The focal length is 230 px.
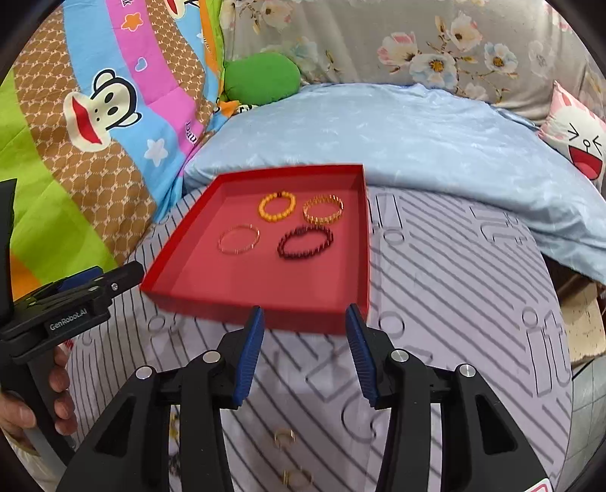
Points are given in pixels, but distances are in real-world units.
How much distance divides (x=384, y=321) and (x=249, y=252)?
0.599ft

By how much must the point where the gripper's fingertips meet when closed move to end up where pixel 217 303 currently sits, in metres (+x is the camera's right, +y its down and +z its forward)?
(-0.075, 0.005, 0.060)

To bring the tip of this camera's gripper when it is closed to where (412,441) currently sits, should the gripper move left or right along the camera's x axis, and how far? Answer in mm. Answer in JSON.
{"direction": "right", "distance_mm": 26}

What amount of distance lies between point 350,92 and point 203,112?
57.9cm

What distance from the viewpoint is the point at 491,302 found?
189 mm

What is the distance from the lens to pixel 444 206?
30.1cm

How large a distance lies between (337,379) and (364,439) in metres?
0.060

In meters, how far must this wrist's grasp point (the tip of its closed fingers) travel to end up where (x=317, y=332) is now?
0.081

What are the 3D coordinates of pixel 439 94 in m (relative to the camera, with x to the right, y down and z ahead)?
(0.563, -0.665, 0.682)

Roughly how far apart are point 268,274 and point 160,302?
0.438 feet

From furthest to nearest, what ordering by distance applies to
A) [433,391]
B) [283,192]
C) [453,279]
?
[283,192]
[453,279]
[433,391]

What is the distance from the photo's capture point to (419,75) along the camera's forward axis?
0.703 m

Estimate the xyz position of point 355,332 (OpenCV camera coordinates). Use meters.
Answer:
(0.023, 0.034, 0.098)

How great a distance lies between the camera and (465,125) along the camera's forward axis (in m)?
0.481

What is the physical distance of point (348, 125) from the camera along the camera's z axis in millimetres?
485

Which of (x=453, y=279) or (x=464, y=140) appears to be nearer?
(x=453, y=279)

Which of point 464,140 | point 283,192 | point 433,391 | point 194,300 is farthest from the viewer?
point 464,140

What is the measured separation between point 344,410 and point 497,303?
19.4 cm

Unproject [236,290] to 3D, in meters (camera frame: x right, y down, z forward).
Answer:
(-0.076, 0.040, 0.256)

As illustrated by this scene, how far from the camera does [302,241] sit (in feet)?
0.962

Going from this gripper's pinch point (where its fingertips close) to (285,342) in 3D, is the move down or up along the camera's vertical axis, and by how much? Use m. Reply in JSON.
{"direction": "down", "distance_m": 0.045}

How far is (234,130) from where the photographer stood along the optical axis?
0.580m

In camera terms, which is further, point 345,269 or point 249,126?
point 249,126

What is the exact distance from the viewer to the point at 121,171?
31.8 centimetres

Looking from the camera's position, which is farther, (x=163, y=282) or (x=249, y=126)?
(x=249, y=126)

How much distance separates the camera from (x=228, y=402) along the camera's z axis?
64 mm

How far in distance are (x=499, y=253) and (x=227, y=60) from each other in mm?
1141
